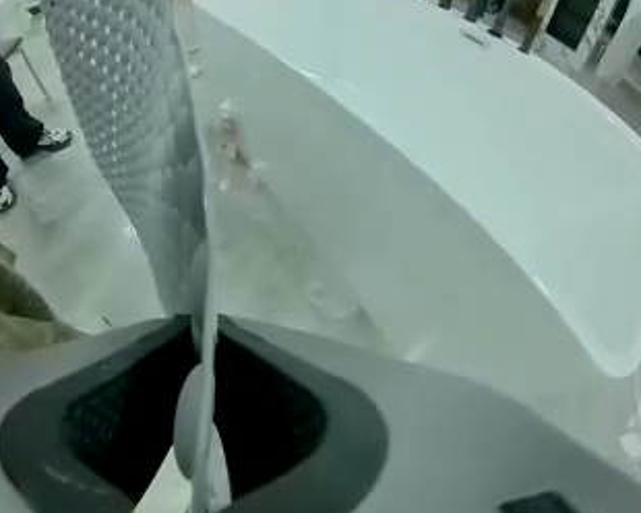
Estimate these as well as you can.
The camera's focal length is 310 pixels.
Report the depth value at the tub near <445, 180>. Answer in cm. A rough figure will do. Write absent for anything that's not in the picture.
56 centimeters
the depth at point <464, 108>? Answer in cm. A rough figure will do.
67 centimeters
Is point <125, 315> nearer than 42 centimeters to the camera or not? True or false?
false
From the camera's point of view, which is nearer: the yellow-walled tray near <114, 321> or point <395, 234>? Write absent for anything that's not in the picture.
absent
